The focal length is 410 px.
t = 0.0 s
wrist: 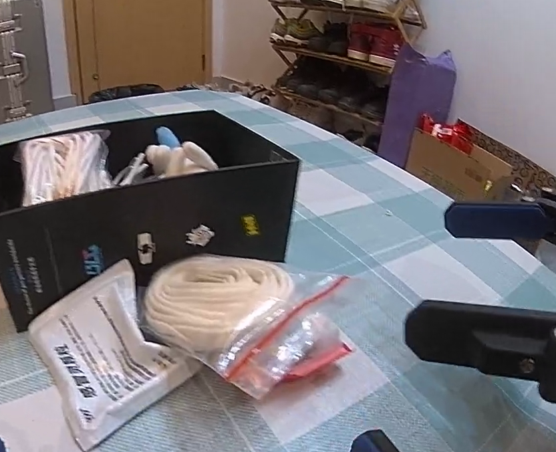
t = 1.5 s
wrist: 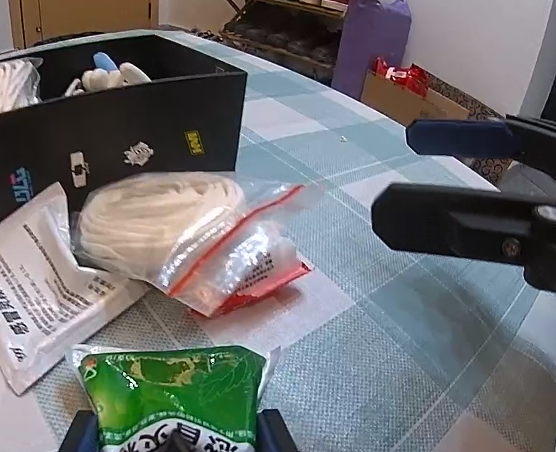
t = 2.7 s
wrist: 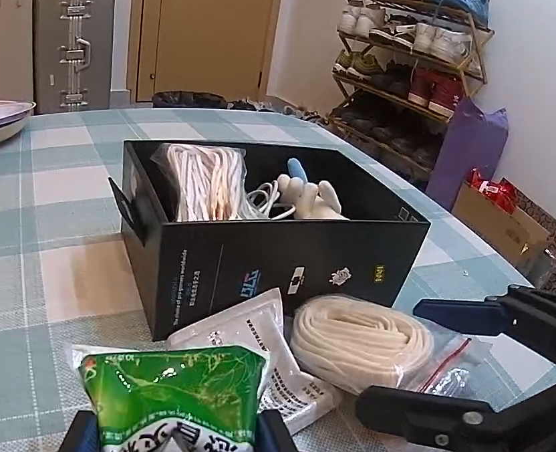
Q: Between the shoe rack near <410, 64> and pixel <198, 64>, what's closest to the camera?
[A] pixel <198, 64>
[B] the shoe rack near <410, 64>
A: [B]
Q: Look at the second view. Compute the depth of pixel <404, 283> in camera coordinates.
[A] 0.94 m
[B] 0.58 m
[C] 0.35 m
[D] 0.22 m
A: [D]
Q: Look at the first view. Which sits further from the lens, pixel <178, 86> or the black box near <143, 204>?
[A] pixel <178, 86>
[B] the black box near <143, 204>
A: [A]
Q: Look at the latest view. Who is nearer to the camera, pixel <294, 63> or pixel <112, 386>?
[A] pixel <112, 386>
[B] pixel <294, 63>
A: [A]
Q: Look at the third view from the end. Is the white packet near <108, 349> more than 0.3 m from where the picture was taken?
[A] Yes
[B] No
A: [B]
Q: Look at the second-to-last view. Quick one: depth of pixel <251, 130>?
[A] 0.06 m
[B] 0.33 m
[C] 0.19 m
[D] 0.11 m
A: [B]
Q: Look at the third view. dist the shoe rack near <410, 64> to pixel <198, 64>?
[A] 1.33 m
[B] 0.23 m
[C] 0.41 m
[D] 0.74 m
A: [A]
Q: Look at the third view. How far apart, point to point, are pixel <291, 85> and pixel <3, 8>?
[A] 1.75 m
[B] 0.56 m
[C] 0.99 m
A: [A]
